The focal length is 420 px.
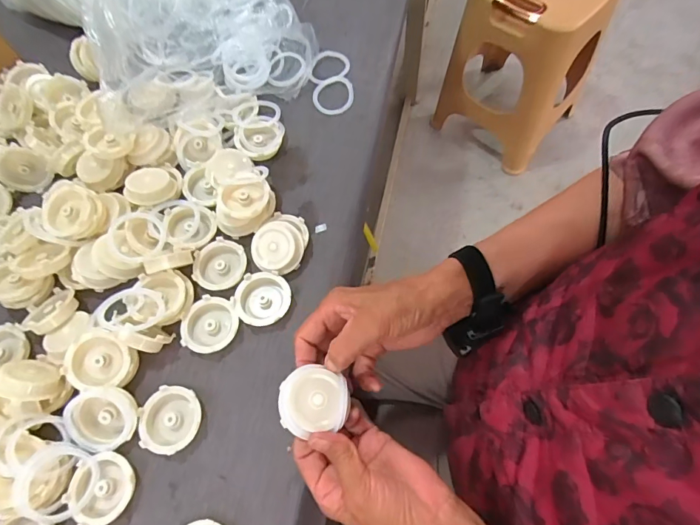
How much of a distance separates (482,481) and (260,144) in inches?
17.59

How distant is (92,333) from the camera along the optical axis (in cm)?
40.6

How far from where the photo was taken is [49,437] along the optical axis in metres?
0.395

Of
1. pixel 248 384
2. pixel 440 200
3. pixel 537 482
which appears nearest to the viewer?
pixel 537 482

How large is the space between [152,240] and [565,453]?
43.5 cm

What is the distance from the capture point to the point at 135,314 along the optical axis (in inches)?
16.38

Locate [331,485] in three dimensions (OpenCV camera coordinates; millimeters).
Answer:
(-14, 175, 330)

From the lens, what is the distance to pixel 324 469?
33.8 cm

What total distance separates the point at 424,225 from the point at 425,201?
0.078 meters

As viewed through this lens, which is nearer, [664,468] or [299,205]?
[664,468]

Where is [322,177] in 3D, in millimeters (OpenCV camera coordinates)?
(-34, -105, 520)

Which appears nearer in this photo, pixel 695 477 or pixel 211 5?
pixel 695 477

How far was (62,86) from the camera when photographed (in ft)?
1.862

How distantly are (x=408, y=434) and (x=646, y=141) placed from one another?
1.318 feet

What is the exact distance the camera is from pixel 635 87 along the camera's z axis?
135.5 centimetres

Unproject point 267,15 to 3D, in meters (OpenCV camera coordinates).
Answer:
(-0.122, -0.367, 0.622)

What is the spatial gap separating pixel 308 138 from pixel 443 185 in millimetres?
832

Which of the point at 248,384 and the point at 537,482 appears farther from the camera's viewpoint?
the point at 248,384

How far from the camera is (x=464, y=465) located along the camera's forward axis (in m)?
0.410

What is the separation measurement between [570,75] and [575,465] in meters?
1.179

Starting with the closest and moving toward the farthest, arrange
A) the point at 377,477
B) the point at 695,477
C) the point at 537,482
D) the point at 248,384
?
the point at 695,477, the point at 537,482, the point at 377,477, the point at 248,384

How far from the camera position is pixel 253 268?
0.470 metres

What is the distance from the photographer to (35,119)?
1.905 feet
